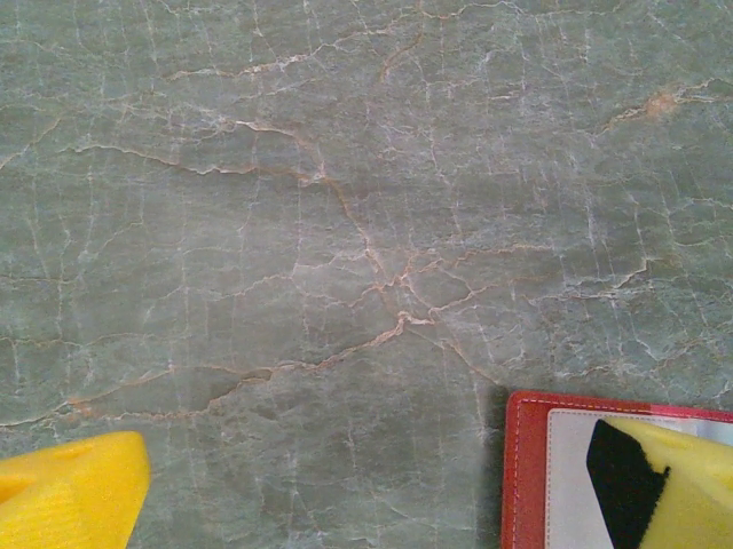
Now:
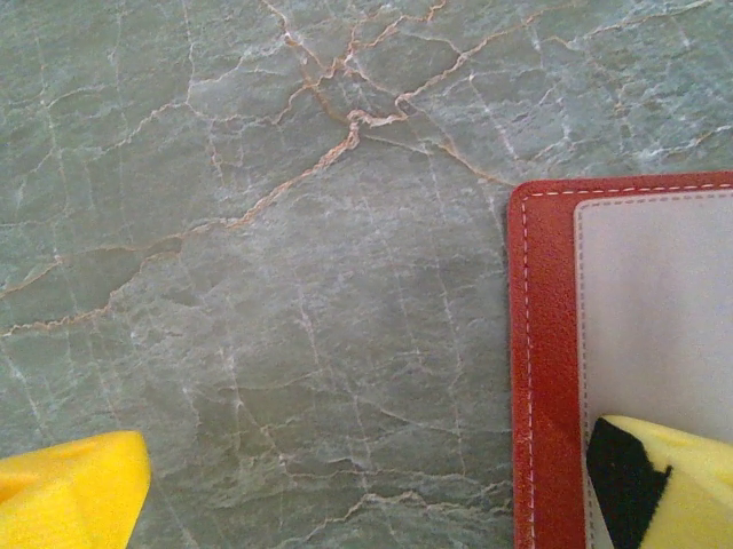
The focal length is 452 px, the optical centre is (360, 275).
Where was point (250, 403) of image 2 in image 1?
[303, 493]
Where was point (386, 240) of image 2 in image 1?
[410, 398]
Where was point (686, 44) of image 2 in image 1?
[587, 316]
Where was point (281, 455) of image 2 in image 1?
[319, 532]
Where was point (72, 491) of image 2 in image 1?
on the gripper
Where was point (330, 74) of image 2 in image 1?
[391, 283]
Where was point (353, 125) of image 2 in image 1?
[400, 320]
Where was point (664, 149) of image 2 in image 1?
[570, 373]
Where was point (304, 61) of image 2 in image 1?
[375, 270]
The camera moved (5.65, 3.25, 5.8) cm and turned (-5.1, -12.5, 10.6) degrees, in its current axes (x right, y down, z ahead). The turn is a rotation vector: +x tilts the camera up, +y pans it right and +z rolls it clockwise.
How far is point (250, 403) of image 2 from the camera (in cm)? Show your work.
Match in image 1: (303, 493)
Lens distortion: small
Without the rotation = (303, 493) rotated by (5.1, 12.5, -10.6) degrees = (438, 444)
Disparity in x = 438 - 250 = 188 px
Pixels from centre = 438 - 360 = 78 px
Depth = (focal length * move right - pixels from centre * move ahead) / disparity = (452 * 5.65 - 78 * 5.8) / 188 = (2553.8 - 452.4) / 188 = 2101.4 / 188 = 11.2 cm
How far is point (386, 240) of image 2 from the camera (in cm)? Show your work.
Match in image 1: (410, 398)
Lens distortion: small
Without the rotation = (410, 398) rotated by (5.1, 12.5, -10.6) degrees = (531, 340)
Disparity in x = 531 - 386 = 145 px
Pixels from centre = 531 - 360 = 171 px
Depth = (focal length * move right - pixels from centre * move ahead) / disparity = (452 * 5.65 - 171 * 5.8) / 145 = (2553.8 - 991.8) / 145 = 1562 / 145 = 10.8 cm
